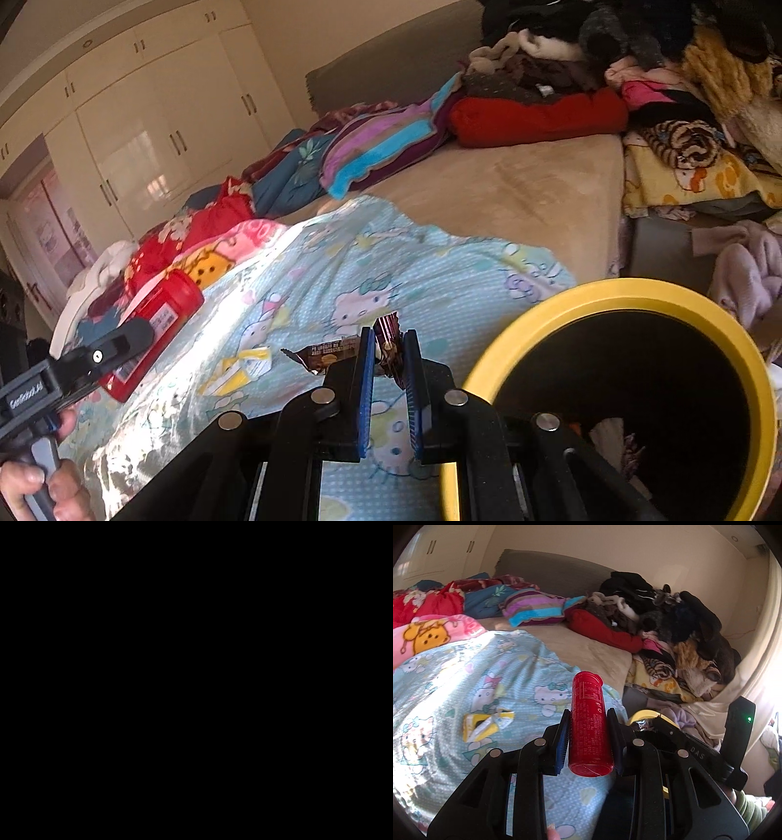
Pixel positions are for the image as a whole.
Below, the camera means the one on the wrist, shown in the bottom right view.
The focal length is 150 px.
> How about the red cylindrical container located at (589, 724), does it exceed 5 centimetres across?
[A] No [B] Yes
A
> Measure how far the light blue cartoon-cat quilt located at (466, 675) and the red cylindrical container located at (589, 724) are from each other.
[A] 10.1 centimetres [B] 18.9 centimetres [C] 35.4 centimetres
C
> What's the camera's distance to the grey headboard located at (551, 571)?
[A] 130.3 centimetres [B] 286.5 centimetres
A
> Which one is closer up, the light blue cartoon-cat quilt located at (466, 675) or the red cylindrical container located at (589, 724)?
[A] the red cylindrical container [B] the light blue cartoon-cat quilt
A
